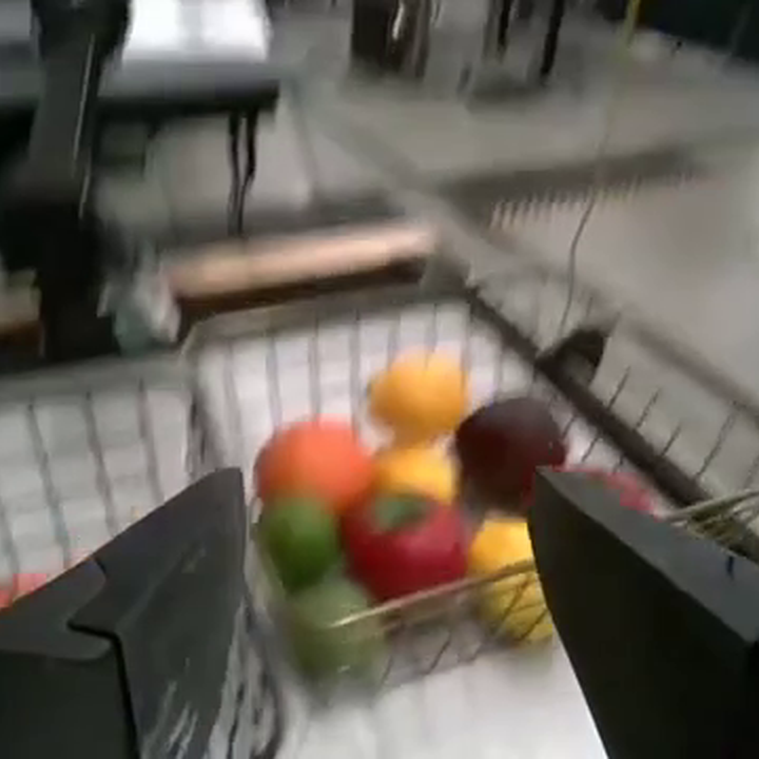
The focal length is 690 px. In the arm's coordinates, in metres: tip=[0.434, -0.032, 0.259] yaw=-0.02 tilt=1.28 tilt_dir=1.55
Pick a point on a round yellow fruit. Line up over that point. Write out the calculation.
Round yellow fruit: at (416, 471)
Where the gripper would land: below the picture
Offset right in the picture ≈ 0.049 m
Offset up in the picture ≈ 0.232 m
Picture right, in the arm's axes = (cos(yaw), sin(yaw)) = (cos(-0.02), sin(-0.02)) = (1.000, -0.020)
Picture up, in the arm's axes = (-sin(yaw), cos(yaw)) = (0.020, 1.000)
Move = offset right · picture right + offset up · picture up = 0.049 · (1.000, -0.020) + 0.232 · (0.020, 1.000) = (0.054, 0.231) m
New position = tip + move = (0.434, -0.032) + (0.054, 0.231) = (0.488, 0.199) m
Distance to move = √(0.054² + 0.231²) = 0.237 m
Lined up already (within 0.02 m)? 0.237 ≥ 0.02, so no
